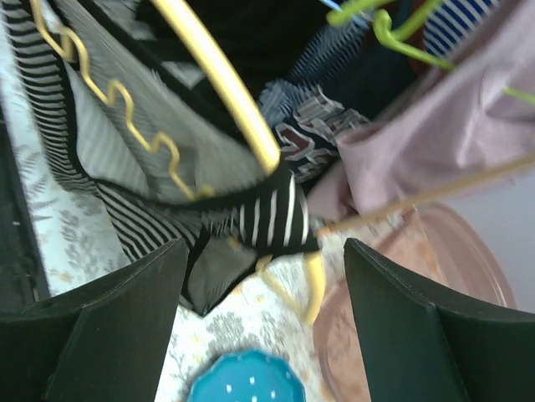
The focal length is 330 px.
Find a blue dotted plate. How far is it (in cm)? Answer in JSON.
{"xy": [249, 376], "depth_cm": 49.0}
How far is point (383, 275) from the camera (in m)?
0.099
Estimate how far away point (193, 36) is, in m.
0.128
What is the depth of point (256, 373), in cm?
49.5
